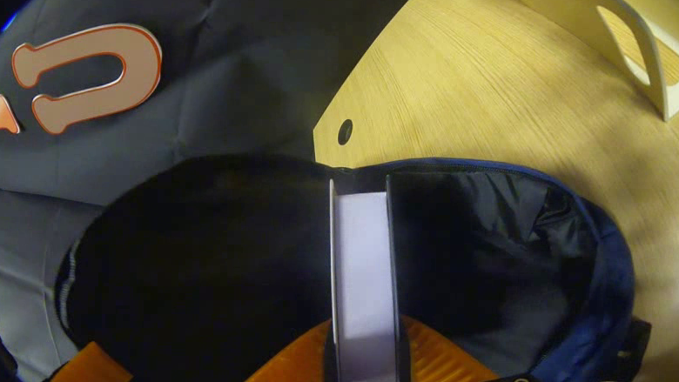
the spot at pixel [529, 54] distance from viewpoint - 20.3 centimeters
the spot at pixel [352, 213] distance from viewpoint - 16.1 centimeters
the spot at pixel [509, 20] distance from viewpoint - 21.8 centimeters
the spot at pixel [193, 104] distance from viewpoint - 50.4 centimeters
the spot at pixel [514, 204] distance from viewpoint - 17.7 centimeters
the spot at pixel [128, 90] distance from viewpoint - 39.8 centimeters
